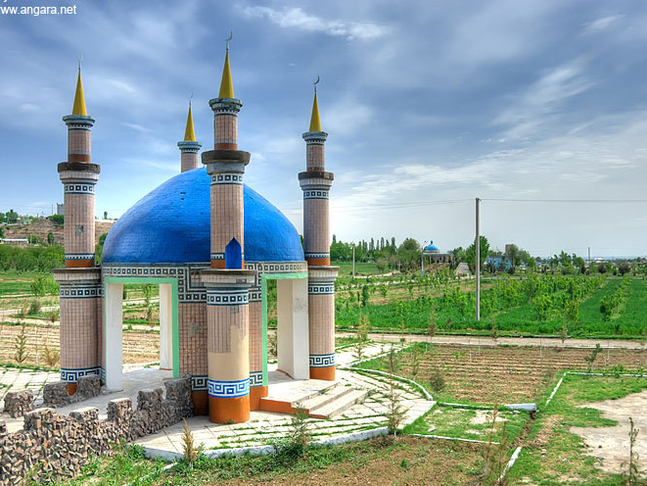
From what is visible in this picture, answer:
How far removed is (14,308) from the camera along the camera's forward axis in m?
35.6

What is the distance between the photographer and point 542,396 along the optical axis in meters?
12.6

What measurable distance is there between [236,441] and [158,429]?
1821 millimetres

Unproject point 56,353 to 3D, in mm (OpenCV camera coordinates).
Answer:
(-9238, 3821, 18681)

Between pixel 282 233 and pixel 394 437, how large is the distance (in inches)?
221

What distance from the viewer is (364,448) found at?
31.0 feet

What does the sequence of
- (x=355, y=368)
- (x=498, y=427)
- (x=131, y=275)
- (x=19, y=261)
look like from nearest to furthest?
(x=498, y=427)
(x=131, y=275)
(x=355, y=368)
(x=19, y=261)

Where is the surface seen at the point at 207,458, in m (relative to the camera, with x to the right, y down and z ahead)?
(-1.94, 3.62, 8.94)

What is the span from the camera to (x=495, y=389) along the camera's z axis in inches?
534

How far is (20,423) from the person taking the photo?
34.2 ft

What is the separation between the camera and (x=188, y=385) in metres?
11.3

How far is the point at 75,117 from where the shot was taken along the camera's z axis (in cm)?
1304

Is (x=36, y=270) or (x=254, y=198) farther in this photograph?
(x=36, y=270)

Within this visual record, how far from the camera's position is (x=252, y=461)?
28.9 ft

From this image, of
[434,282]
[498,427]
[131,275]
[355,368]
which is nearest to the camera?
[498,427]

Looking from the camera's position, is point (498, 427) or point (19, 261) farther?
point (19, 261)

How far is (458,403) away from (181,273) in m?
6.99

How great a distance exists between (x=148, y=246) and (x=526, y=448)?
8841 mm

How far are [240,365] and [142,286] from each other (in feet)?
150

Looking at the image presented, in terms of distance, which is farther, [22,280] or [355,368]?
[22,280]

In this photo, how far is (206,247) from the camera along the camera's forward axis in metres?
12.0

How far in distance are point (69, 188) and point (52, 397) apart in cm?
482

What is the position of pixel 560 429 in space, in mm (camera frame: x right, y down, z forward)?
(4618, 3637, 10001)
